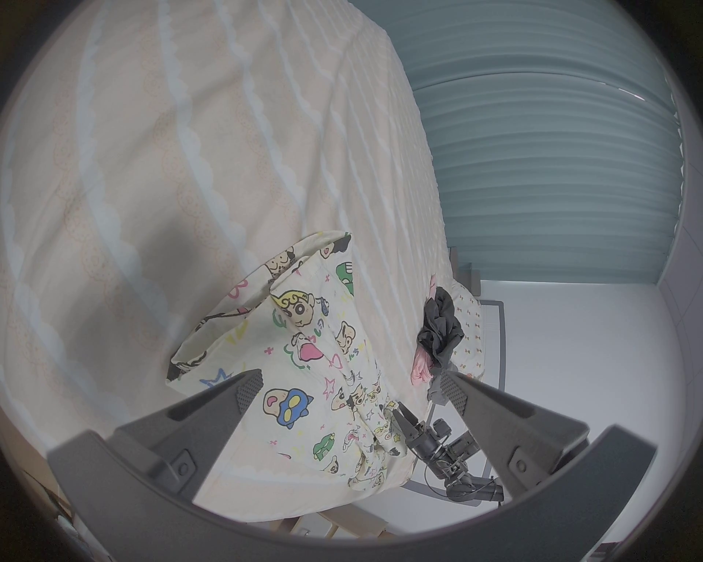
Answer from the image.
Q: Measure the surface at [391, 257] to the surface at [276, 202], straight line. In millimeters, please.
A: 281 mm.
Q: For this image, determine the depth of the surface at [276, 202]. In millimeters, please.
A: 165 mm.
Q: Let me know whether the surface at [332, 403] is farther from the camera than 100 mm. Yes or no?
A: Yes.
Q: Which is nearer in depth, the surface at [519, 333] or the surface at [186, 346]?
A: The surface at [186, 346].
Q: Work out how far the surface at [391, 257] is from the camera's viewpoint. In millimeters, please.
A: 397 mm.
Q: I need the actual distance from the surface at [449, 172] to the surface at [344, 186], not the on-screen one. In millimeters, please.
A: 1326 mm.
